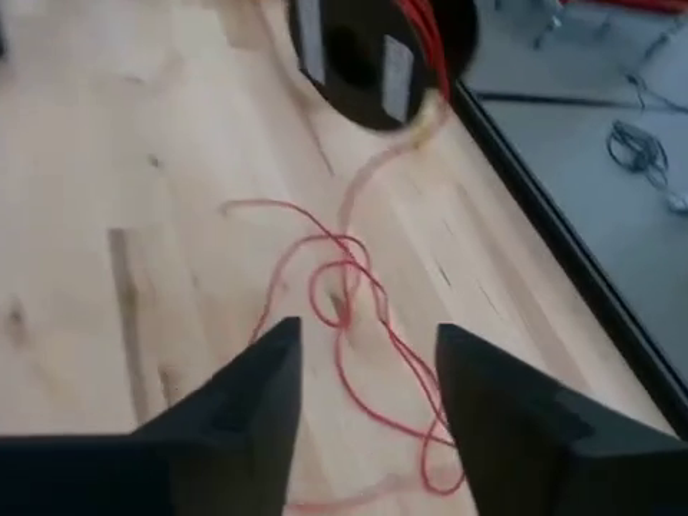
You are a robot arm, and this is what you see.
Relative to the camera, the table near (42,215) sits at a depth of 11 inches.
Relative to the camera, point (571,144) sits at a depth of 87 inches.
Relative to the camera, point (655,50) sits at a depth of 130 inches.
